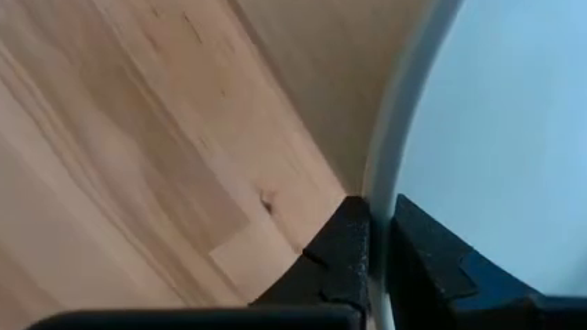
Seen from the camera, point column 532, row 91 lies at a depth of 13 cm.
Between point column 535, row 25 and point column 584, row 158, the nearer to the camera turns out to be point column 535, row 25.
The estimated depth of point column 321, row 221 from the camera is 32 cm.
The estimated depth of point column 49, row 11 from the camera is 24 cm.
